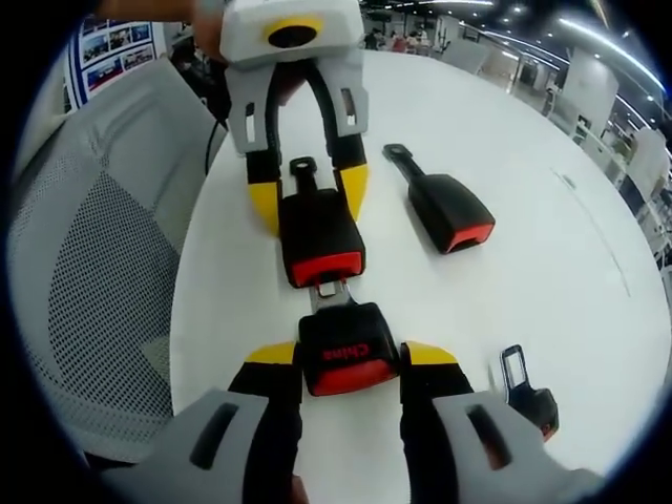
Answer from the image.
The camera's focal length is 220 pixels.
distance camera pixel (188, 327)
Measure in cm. 13cm
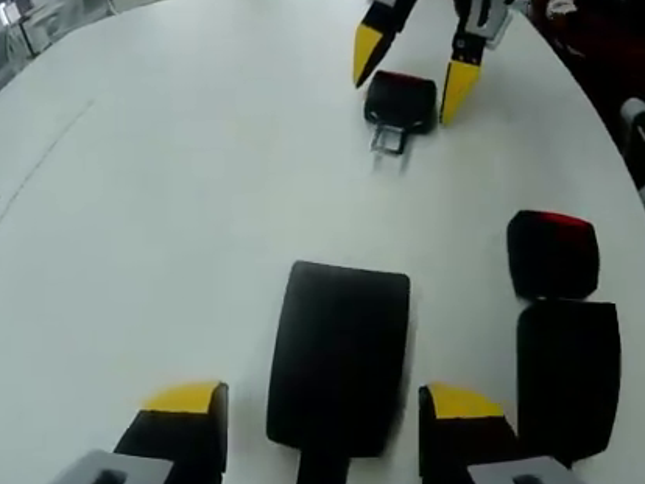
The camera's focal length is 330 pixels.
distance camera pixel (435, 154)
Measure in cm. 21cm
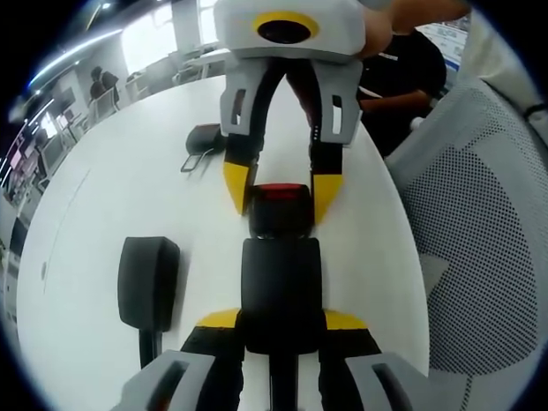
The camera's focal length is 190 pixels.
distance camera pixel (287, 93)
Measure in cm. 35cm
